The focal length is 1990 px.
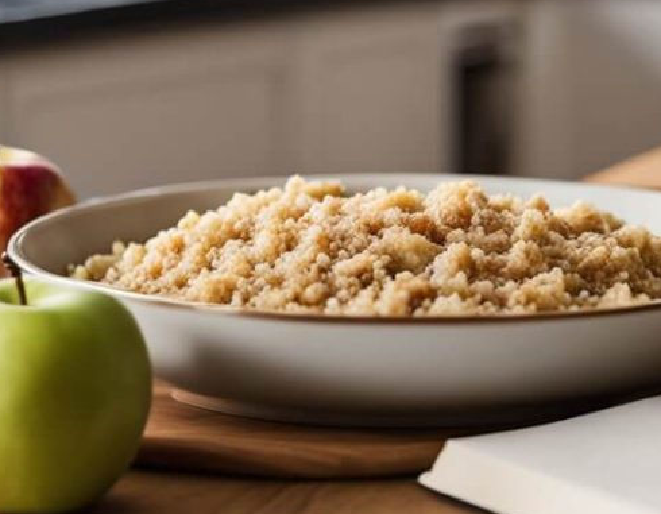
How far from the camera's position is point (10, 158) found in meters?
1.25

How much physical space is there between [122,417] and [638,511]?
0.75 feet

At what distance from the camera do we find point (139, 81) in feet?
9.52

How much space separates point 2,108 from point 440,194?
5.53ft

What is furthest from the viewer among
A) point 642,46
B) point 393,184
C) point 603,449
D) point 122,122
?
point 642,46

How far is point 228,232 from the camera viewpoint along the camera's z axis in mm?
1063

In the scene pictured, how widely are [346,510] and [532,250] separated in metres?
0.18

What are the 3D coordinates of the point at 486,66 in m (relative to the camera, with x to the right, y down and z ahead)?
(0.29, -0.36, 3.72)

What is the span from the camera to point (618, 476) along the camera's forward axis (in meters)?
0.86

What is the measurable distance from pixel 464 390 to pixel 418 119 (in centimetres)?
262

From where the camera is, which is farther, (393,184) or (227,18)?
(227,18)

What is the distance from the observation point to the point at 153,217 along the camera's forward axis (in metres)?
1.21

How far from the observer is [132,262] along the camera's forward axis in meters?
1.08

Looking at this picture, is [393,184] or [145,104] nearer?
[393,184]

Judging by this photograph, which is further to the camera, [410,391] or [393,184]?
[393,184]

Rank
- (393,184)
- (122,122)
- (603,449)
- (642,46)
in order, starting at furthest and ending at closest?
(642,46), (122,122), (393,184), (603,449)

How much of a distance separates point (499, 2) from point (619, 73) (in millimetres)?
263

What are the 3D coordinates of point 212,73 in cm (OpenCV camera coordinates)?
(-18, -28, 304)

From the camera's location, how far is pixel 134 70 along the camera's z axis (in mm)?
2890

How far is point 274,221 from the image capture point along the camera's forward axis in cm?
104

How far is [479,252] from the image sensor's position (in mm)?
1003

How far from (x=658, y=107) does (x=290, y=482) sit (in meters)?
2.83

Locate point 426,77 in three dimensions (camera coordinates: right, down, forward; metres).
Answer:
(0.17, -0.32, 3.55)
